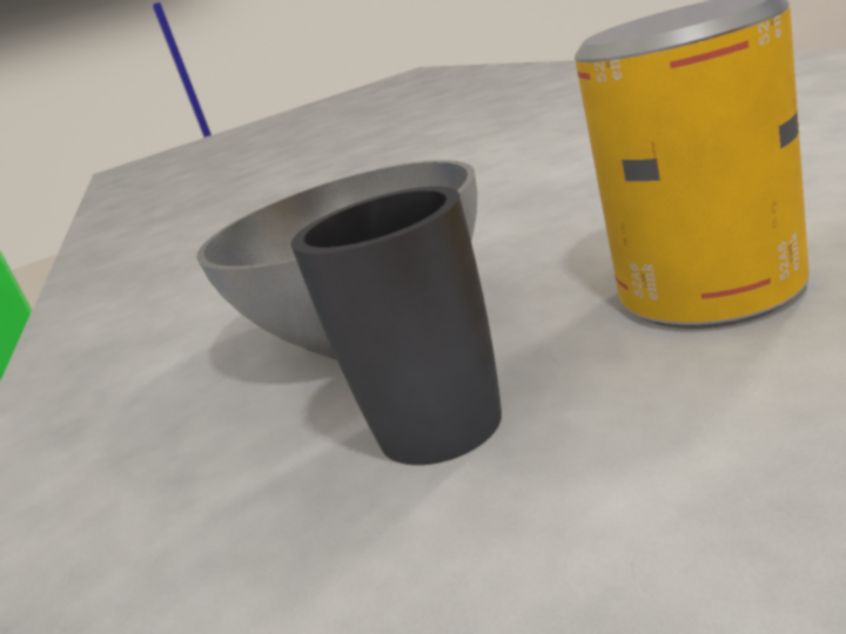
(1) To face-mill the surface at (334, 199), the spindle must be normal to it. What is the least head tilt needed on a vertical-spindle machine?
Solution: 79°
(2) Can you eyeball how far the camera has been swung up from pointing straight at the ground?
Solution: 67°
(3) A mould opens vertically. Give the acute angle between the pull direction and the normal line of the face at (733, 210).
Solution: 90°
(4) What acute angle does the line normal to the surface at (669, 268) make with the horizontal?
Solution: 0°
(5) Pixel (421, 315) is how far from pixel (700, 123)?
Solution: 0.115 meters
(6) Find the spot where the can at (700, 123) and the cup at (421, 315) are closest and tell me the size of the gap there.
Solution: 0.065 meters
